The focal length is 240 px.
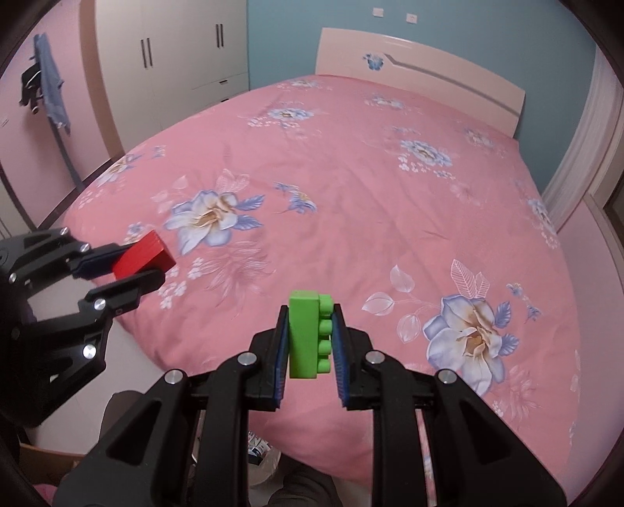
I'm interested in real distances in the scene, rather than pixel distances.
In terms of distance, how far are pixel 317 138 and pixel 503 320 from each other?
2.570ft

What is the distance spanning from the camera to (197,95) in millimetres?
1717

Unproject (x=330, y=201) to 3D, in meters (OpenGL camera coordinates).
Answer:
(0.051, 0.129, -0.553)

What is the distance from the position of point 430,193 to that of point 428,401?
66.8 centimetres

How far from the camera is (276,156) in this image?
0.676 m

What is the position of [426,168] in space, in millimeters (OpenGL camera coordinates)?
(394, 295, -701)

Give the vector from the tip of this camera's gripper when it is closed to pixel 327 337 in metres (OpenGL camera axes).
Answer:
(0.008, -0.004, 0.016)

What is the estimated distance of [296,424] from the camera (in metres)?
0.277

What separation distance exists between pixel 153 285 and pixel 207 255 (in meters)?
0.320

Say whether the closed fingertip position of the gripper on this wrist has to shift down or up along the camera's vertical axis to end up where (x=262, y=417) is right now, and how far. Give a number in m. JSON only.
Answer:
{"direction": "down", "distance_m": 0.201}

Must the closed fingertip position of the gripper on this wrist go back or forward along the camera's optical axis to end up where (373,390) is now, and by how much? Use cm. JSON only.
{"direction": "back", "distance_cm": 6.1}

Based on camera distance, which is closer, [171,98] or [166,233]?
[166,233]

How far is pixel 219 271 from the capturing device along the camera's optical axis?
1.352ft

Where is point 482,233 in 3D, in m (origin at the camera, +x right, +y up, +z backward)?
(0.465, 0.059, -0.517)

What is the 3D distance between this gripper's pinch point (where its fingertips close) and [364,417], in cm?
25.2

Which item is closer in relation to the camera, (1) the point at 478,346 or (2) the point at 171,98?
(1) the point at 478,346

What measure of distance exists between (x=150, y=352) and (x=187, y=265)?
0.192 metres

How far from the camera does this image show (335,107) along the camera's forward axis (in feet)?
3.450

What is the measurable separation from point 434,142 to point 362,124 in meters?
0.334

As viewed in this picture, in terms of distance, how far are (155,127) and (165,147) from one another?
1299mm

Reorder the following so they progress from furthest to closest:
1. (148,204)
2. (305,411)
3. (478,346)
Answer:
(148,204), (478,346), (305,411)

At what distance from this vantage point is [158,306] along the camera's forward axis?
0.371 m

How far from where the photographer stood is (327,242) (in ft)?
1.565

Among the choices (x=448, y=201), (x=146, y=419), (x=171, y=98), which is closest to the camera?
(x=146, y=419)

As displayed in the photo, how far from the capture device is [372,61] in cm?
143.8

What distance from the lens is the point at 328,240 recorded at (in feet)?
1.581

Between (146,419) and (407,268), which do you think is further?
(407,268)
